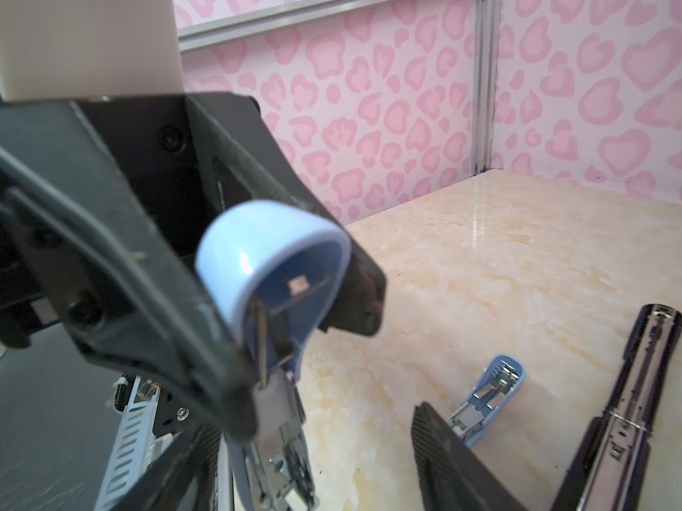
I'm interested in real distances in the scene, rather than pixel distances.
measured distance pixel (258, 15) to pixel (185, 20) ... 13 centimetres
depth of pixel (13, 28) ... 7 centimetres
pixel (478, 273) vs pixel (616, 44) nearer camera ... pixel (478, 273)
